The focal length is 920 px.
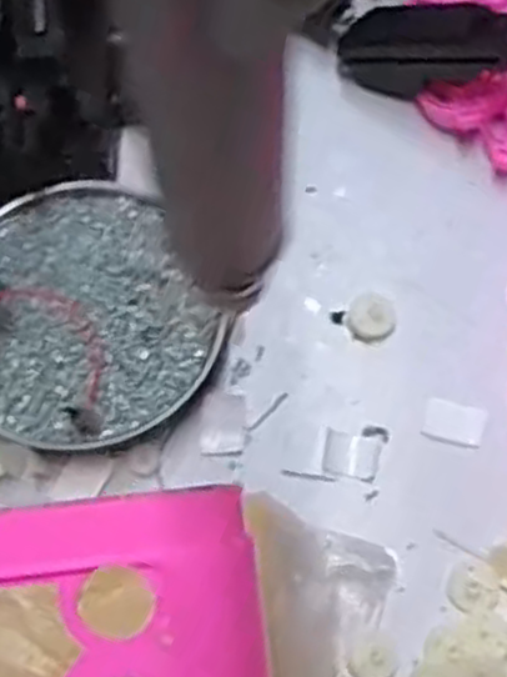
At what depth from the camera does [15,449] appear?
432 mm

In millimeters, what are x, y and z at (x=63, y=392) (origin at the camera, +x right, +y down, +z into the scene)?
(-91, 27, 450)

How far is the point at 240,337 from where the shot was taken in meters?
0.46

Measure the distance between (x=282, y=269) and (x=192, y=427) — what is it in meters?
0.09

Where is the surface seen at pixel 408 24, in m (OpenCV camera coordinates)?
(0.082, -0.162, 0.495)

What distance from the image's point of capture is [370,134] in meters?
0.51

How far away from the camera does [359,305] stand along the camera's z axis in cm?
45.9

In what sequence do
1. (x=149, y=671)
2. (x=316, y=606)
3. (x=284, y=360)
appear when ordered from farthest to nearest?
1. (x=284, y=360)
2. (x=316, y=606)
3. (x=149, y=671)

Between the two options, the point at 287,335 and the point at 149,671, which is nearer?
the point at 149,671

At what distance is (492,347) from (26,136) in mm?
250

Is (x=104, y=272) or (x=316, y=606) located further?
(x=104, y=272)

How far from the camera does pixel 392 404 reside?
1.471 feet

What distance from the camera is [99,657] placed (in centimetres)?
25.4

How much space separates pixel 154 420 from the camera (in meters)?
0.44

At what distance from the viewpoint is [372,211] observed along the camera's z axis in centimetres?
49.0

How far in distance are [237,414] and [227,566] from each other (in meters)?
0.19

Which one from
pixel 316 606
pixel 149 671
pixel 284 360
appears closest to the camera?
pixel 149 671

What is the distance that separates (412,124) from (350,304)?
0.372 feet

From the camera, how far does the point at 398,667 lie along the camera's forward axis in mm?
394

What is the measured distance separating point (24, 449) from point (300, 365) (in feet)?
0.45

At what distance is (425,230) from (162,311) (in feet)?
0.47

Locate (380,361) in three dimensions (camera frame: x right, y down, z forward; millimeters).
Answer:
(64, 12, 458)

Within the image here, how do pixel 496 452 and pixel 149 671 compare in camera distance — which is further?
pixel 496 452
